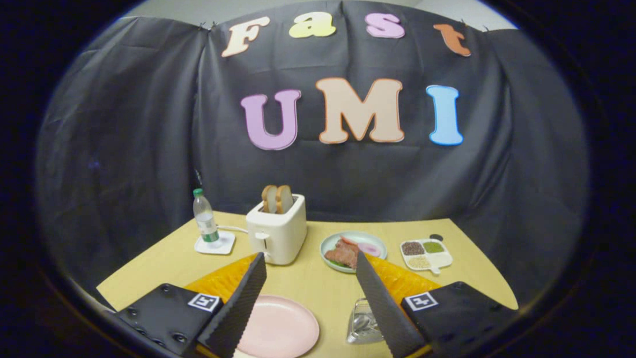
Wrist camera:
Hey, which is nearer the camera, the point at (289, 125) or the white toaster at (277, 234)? the white toaster at (277, 234)
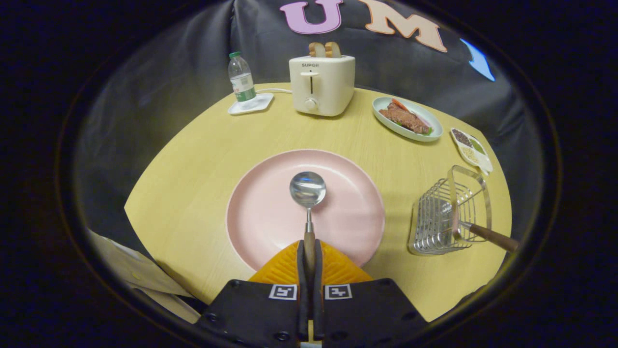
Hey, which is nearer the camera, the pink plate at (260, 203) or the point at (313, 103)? the pink plate at (260, 203)
